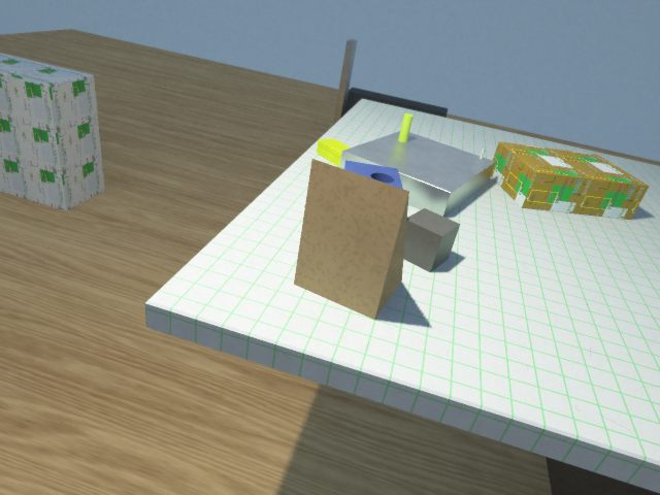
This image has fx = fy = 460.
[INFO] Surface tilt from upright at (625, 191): 0 degrees
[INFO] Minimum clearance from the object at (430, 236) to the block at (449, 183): 88 mm
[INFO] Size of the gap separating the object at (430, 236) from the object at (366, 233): 39 mm
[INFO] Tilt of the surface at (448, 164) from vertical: 90 degrees
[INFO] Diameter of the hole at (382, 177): 26 mm
